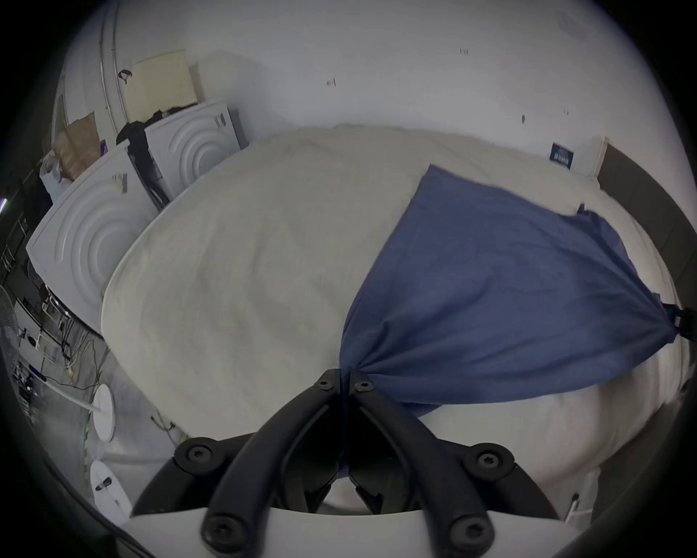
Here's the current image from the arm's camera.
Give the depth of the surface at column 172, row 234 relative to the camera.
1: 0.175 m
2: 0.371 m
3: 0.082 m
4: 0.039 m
2: 0.371 m
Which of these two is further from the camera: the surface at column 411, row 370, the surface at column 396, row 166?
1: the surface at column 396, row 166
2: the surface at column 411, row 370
1: the surface at column 396, row 166
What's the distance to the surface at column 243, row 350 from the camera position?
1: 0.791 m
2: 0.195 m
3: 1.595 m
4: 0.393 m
2: 0.195 m
